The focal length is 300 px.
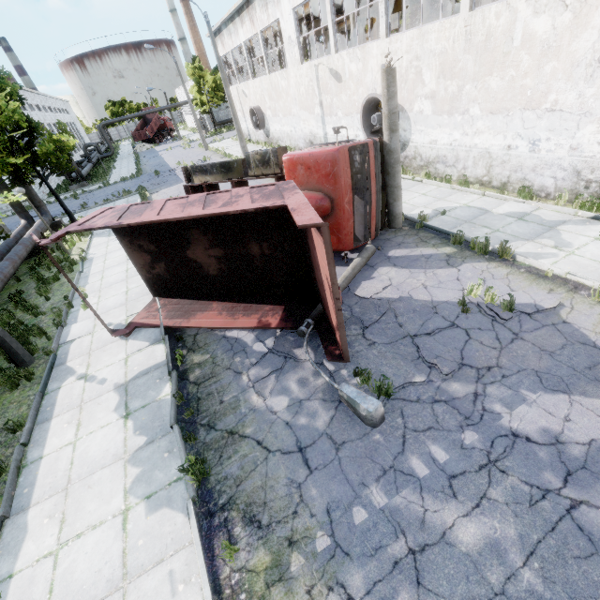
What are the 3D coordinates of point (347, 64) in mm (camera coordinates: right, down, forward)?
(2450, -12200, 15523)

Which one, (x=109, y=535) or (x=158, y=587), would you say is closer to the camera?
(x=158, y=587)

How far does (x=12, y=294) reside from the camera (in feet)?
39.1

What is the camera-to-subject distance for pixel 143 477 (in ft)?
17.0

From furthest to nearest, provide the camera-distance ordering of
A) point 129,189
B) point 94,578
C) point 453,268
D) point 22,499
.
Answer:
point 129,189, point 453,268, point 22,499, point 94,578

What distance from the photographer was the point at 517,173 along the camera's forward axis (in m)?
10.5

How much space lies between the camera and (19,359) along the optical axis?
27.3ft

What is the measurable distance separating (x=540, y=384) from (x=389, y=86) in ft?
25.4

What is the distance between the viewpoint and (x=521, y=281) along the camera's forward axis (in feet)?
23.3

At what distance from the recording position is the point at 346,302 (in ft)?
25.7

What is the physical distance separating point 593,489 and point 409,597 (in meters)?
2.72

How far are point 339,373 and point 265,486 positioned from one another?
2360mm

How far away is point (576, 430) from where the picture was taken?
4398 mm

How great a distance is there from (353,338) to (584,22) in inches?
391

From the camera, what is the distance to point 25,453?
6102mm

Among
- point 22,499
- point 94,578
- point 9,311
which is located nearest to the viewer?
point 94,578

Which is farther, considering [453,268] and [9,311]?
[9,311]

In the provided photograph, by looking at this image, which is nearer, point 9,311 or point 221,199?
point 221,199

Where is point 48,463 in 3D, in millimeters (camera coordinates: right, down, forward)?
(-4867, 3163, 5801)

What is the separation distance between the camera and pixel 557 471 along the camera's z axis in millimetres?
4062

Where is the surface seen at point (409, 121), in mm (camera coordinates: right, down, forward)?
(4946, -8088, 13586)

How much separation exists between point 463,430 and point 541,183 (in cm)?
957

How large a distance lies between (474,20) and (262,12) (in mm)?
17309
